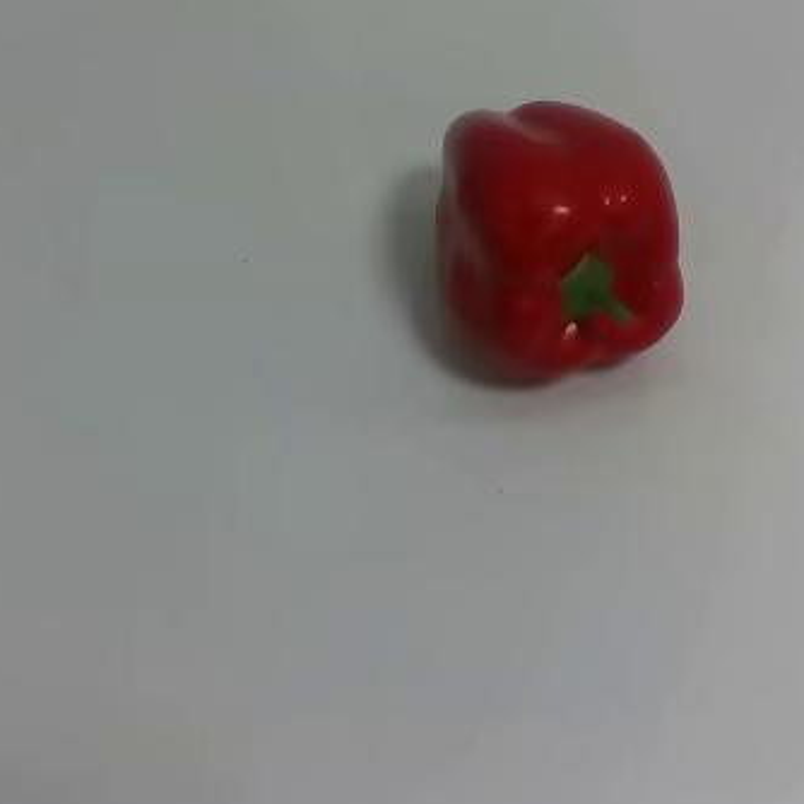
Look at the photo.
the bell pepper at (559,225) horizontal side vs hand	Right
the bell pepper at (559,225) along-axis offset from the gripper tips	29.3 centimetres
